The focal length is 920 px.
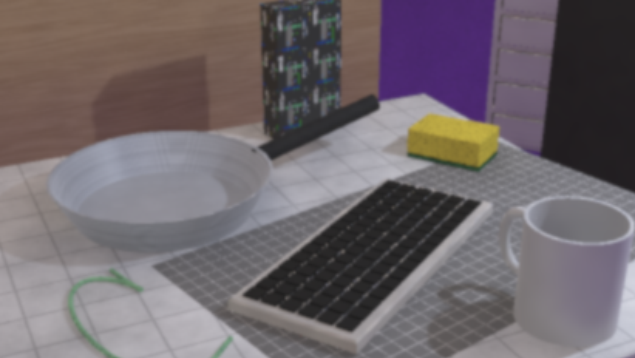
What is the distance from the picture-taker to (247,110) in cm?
140.0

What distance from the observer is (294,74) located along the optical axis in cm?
114.7

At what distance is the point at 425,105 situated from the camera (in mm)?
1295

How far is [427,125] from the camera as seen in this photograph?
1.120 meters

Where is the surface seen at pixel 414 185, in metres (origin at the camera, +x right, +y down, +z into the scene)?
(0.107, 0.008, 1.014)

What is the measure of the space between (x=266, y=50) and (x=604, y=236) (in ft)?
1.667

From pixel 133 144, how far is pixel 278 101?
19.0 cm

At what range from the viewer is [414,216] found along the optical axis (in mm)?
946

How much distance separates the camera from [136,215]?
3.216 ft

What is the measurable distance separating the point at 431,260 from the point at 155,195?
1.094 feet

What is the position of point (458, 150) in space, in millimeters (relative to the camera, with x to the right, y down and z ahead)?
(165, -33, 1089)

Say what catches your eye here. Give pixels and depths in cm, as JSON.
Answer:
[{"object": "pan", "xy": [176, 182], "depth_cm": 105.5}, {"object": "sponge", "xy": [453, 142], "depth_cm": 108.9}, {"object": "keyboard", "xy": [362, 264], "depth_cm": 85.7}]

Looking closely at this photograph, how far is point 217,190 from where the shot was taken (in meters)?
1.036

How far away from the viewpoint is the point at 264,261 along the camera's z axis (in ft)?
2.942
